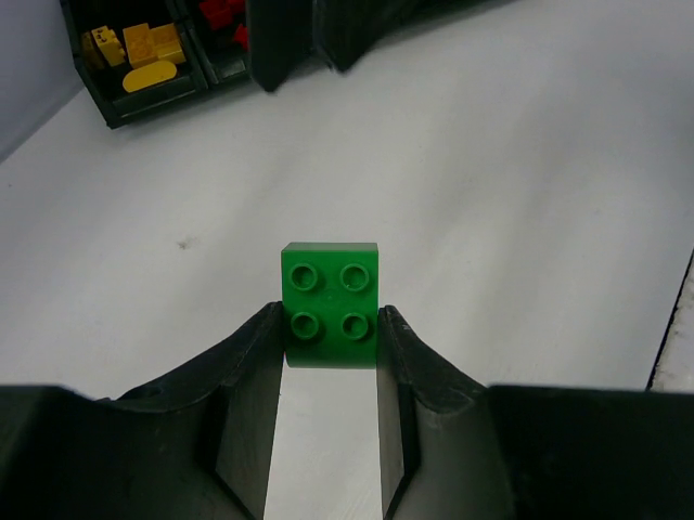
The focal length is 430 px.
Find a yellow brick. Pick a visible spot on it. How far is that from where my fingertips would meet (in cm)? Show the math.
Where the fingertips would meet: at (327, 314), depth ≈ 14.9 cm
Yellow brick: at (138, 37), depth ≈ 51.9 cm
Ahead = object depth − fingertip depth = 51.9 − 14.9 = 37.0 cm
Right of the fingertips ≈ -24.8 cm
Down from the fingertips ≈ -30.1 cm
Straight-line distance = √(ahead² + right² + down²) = √(37.0² + (-24.8)² + (-30.1)²) = 53.8 cm
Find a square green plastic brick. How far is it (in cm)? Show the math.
Location: (329, 278)
Opposite edges: (330, 243), (330, 366)
Size in pixels = 366 − 243 = 123 px
True size ≈ 4.0 cm
Distance from the camera = focal length × true size / size in pixels = 430 × 4.0 / 123 = 14.0 cm
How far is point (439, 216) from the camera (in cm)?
43.4
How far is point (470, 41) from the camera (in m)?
0.53
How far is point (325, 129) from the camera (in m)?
0.48
